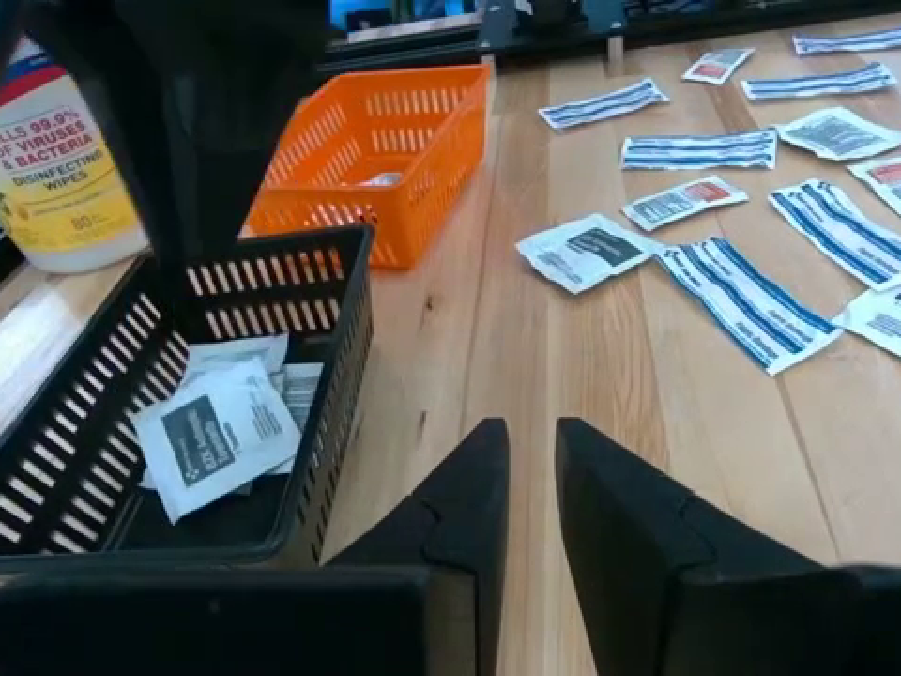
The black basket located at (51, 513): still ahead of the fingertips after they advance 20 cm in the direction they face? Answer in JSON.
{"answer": false}
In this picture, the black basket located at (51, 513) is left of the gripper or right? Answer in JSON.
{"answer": "left"}
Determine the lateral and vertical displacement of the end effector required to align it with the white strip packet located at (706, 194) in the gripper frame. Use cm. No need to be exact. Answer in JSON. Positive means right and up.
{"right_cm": 11, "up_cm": 2}
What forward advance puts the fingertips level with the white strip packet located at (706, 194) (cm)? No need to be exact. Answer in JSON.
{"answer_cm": 24}
